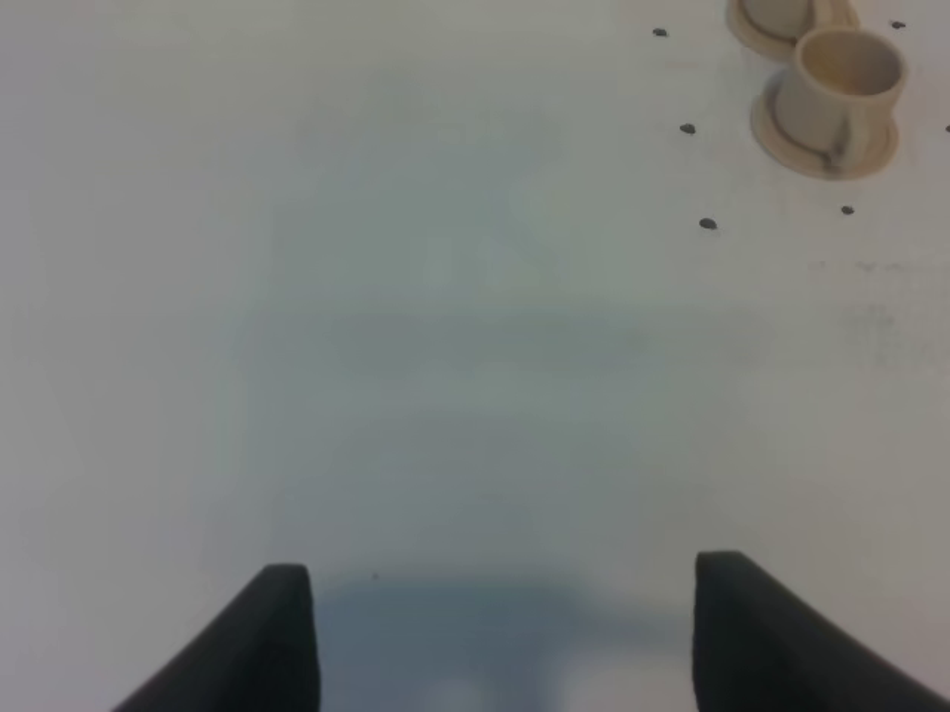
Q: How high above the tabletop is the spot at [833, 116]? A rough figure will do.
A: about 0.03 meters
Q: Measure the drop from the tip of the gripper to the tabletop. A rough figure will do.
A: about 0.20 meters
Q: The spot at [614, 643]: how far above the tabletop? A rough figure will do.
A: about 0.00 meters
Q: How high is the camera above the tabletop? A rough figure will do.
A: about 0.32 meters
